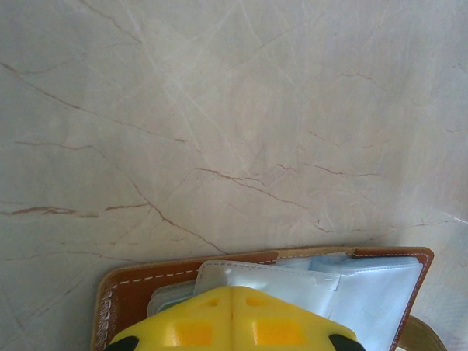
> L/R offset to the brown card holder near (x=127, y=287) from the tips? A rough figure will do. Spell it out.
Left by one inch
